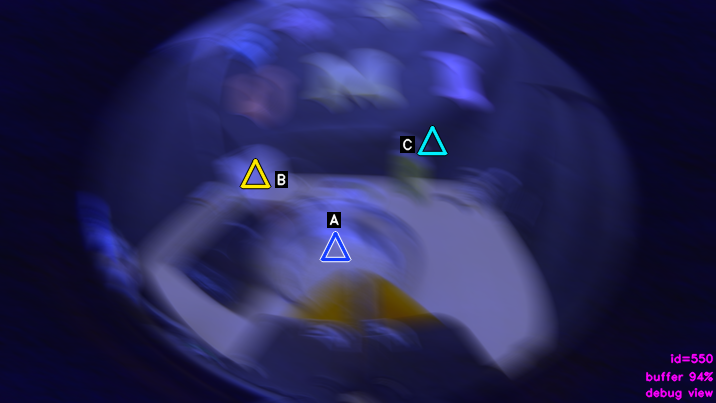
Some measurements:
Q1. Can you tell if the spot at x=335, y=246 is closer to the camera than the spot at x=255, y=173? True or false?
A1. true

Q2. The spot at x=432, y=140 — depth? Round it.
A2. 70 centimeters

